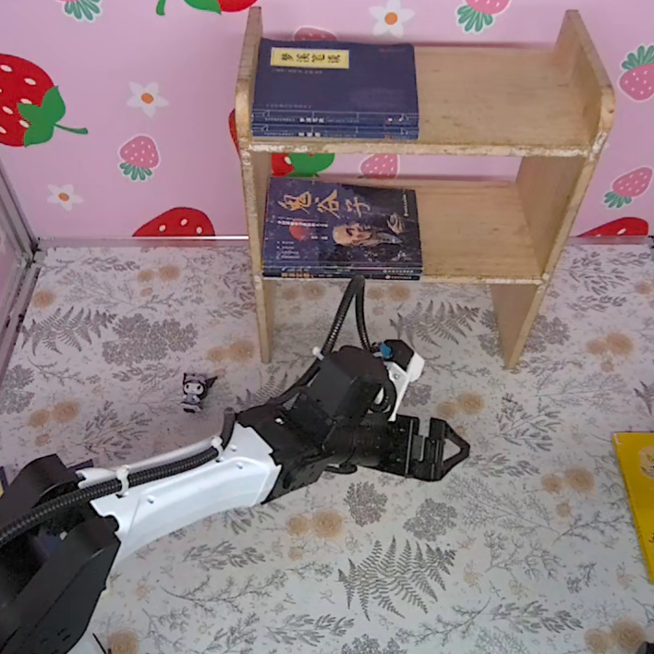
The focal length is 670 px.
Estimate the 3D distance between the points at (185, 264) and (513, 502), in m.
0.679
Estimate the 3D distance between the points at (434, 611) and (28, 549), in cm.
54.2
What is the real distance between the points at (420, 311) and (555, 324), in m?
0.224
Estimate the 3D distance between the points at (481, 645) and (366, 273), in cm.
47.6
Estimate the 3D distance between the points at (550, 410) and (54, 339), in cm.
79.6
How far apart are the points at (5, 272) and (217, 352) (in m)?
0.458
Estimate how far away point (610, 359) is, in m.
1.081
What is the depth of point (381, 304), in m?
1.153
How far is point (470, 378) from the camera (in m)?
1.059
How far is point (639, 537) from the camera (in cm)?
88.5
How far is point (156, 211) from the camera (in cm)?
123.0
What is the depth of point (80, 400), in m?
1.033
